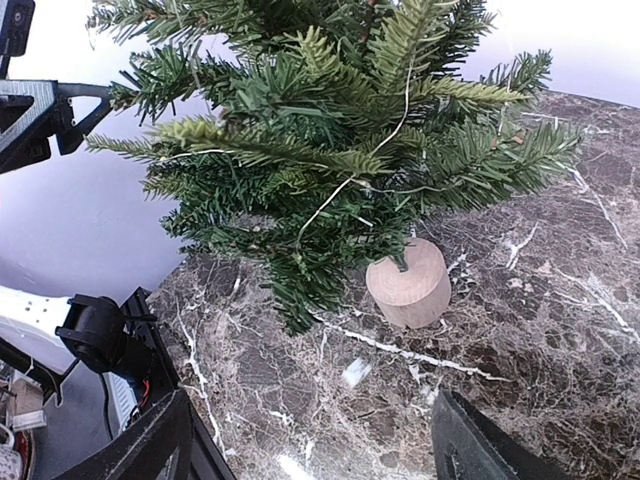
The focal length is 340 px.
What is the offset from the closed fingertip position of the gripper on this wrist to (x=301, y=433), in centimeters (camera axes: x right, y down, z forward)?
(-1.0, 13.4, 20.1)

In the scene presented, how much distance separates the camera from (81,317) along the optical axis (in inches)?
14.08

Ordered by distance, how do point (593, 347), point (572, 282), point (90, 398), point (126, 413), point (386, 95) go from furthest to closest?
1. point (90, 398)
2. point (126, 413)
3. point (572, 282)
4. point (593, 347)
5. point (386, 95)

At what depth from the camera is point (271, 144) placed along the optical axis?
0.455ft

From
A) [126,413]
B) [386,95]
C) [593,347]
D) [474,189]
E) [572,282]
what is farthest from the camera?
[126,413]

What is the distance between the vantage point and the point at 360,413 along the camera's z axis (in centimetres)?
28.4

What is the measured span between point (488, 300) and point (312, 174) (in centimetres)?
22.6

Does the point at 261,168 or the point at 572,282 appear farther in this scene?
the point at 572,282

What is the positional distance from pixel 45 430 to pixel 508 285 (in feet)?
2.648

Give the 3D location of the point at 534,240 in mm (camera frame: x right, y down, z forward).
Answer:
(235, 0, 308)

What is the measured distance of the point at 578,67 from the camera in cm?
38.6

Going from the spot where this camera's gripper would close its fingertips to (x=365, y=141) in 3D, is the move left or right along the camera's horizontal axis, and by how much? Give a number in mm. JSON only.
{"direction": "right", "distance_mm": 26}

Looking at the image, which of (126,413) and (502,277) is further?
(126,413)

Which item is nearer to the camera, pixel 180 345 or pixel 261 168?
pixel 261 168

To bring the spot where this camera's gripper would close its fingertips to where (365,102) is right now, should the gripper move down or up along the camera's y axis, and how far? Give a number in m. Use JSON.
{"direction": "up", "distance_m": 0.112}

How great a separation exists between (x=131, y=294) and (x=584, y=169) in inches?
30.79

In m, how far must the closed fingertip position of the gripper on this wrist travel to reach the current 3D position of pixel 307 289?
0.069

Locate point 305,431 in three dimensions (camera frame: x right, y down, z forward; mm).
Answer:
(-5, 183, 294)

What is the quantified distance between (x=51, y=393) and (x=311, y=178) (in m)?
0.735

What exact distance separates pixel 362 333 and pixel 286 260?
208 mm

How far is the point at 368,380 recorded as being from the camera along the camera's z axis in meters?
0.303

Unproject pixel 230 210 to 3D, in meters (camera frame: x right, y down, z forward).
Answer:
(-0.045, -0.017, 0.188)

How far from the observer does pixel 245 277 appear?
0.489m

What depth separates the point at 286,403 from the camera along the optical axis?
32.4 centimetres

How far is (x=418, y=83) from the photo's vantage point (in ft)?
0.444

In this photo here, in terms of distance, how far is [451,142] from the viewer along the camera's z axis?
0.541 ft

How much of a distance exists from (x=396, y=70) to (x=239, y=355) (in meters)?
0.363
